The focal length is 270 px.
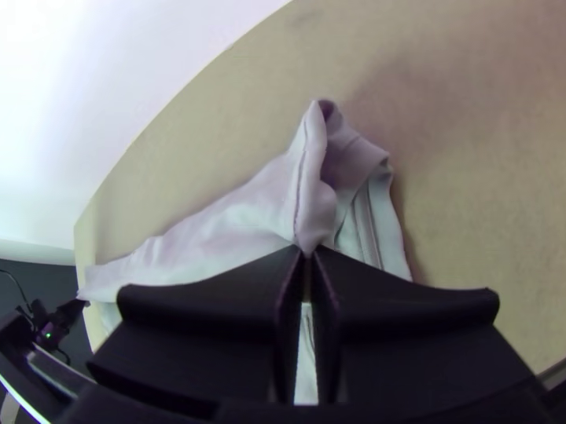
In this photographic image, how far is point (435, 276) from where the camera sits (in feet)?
0.450

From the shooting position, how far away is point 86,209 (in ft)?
1.877

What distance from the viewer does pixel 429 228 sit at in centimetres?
14.1

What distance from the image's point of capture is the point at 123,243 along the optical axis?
387 mm

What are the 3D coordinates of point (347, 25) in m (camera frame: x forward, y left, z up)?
(0.177, -0.050, 0.151)

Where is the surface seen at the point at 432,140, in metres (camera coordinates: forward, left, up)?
(0.141, -0.090, 0.042)

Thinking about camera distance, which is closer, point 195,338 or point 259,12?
point 195,338

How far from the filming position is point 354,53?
173mm

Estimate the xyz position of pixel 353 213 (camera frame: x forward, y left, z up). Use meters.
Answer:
(0.153, -0.040, -0.001)

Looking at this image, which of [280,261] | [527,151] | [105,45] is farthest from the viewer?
[105,45]

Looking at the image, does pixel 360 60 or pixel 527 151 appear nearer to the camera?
pixel 527 151

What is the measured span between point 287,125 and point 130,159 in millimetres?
320

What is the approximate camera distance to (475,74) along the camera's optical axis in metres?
0.122

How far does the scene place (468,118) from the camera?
0.417ft

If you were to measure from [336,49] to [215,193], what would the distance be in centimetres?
16.6

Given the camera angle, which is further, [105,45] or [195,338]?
[105,45]

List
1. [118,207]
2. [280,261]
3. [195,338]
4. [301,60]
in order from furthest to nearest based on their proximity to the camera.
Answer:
[118,207] > [301,60] > [280,261] > [195,338]

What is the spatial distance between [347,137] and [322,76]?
0.071m

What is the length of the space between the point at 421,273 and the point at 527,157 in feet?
0.313

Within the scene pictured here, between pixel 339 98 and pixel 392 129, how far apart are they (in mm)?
48

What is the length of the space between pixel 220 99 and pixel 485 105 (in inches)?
9.49

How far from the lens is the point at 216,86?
0.874 ft

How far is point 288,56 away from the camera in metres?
0.211
